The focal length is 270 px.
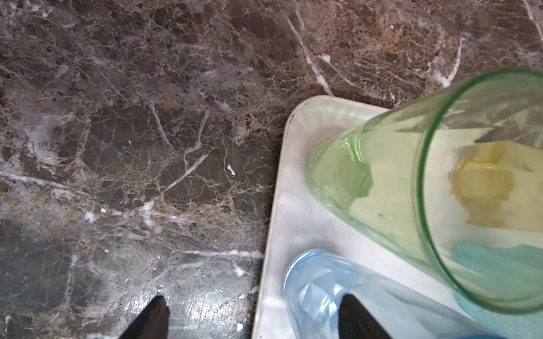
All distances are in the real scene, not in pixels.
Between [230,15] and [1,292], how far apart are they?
268mm

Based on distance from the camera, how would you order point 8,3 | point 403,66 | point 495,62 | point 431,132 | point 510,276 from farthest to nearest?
point 495,62
point 403,66
point 8,3
point 510,276
point 431,132

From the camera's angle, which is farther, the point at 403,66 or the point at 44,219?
the point at 403,66

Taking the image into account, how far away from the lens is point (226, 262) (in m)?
0.223

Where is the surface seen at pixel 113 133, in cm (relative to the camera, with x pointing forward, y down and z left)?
(20.2, -2.7, 12.6)

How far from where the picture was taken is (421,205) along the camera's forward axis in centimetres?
9.4

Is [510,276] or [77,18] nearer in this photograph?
[510,276]

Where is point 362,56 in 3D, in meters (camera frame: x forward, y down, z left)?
(0.247, -0.097, -0.082)

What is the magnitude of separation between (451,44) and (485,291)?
23.9 centimetres

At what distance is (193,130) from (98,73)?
0.276 feet

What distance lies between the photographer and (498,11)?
27.8 cm

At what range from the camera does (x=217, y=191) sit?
22.1 cm

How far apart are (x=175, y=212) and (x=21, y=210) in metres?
0.113

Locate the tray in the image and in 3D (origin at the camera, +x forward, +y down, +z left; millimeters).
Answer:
[283, 195], at (229, 20, -9)

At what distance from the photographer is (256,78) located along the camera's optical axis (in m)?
0.226

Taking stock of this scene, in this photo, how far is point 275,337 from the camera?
23.0 cm

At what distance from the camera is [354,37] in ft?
0.804

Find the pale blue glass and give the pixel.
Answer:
[314,298]

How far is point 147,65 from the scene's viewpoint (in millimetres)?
206
